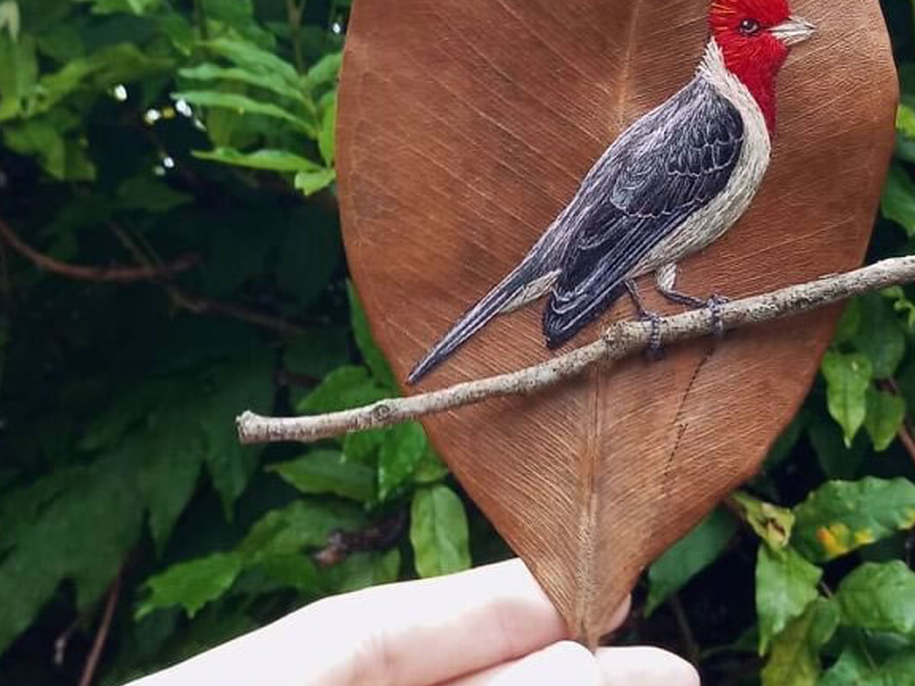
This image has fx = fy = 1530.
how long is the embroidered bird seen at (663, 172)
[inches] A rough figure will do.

4

